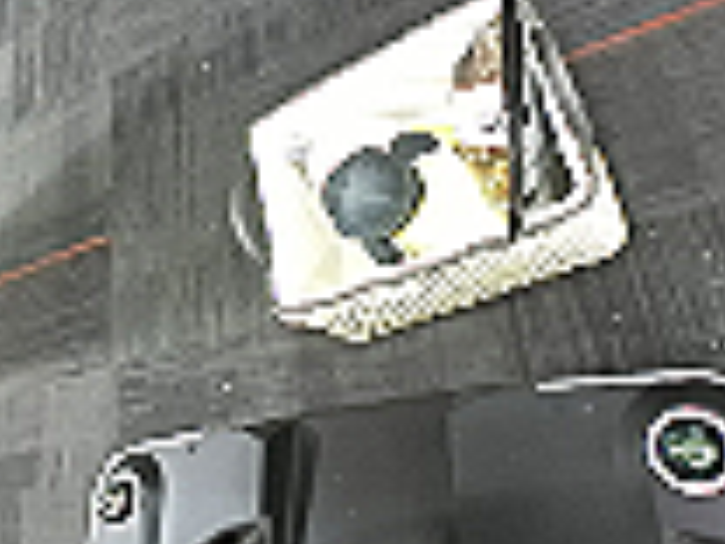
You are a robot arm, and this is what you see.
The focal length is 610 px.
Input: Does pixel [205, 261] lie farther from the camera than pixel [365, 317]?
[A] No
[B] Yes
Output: [B]
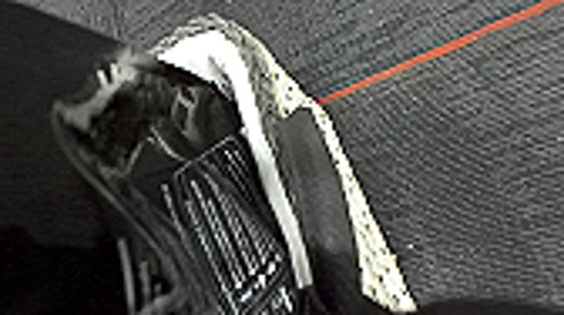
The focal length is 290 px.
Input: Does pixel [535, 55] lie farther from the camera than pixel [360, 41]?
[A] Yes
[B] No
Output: [B]
